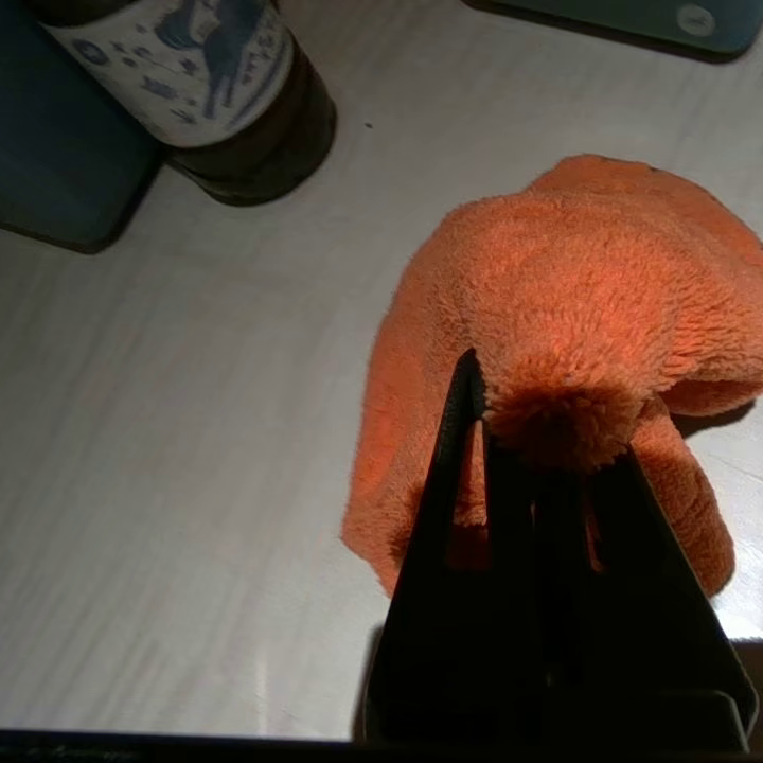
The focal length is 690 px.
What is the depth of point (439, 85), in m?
0.26
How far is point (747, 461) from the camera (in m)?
0.19
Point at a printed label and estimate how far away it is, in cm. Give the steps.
Pixel: (187, 56)
Endpoints: (90, 73), (287, 73)
Apparent size = 287 - 90 = 197 px
Physical size ≈ 5.9 cm
Distance = focal length · physical size / apparent size = 690 · 5.9 / 197 = 20.7 cm
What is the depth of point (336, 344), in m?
0.23
